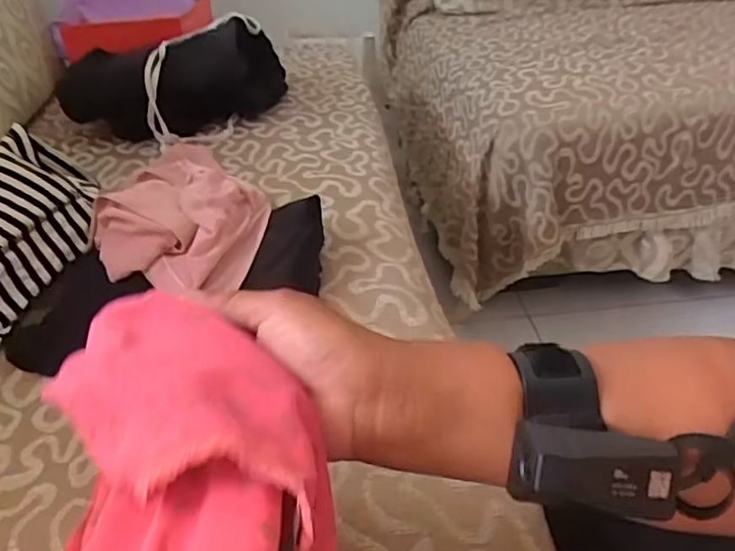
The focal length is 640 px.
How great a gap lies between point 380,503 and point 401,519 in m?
0.016

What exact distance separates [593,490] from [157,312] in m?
0.227

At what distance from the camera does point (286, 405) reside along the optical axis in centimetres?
28.7

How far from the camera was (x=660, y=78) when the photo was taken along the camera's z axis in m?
1.017

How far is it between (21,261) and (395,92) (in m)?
0.985

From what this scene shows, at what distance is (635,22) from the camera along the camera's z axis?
1233 mm

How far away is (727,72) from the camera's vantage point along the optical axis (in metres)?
1.032

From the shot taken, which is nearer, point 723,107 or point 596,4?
point 723,107

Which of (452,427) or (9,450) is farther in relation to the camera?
(9,450)

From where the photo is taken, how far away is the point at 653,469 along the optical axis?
275 millimetres

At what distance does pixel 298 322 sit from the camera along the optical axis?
32.1 cm

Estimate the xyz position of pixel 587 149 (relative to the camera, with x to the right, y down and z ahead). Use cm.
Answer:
(33.8, -19.4, 99.6)

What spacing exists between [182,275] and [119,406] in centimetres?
29.6

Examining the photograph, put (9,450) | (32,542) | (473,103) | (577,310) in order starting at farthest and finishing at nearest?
(577,310), (473,103), (9,450), (32,542)

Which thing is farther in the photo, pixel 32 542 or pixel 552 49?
pixel 552 49

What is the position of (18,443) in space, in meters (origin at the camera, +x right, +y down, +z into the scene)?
(-0.262, 0.126, 0.478)

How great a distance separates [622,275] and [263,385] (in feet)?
3.347

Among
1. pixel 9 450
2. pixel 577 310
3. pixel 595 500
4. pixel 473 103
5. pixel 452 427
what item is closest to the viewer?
pixel 595 500

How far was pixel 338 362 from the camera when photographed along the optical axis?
0.310 m

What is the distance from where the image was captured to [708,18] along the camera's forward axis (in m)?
1.245

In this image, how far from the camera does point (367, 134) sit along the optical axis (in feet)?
2.939

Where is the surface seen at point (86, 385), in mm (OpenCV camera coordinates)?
(-135, 53, 307)

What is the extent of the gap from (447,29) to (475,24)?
0.061 m
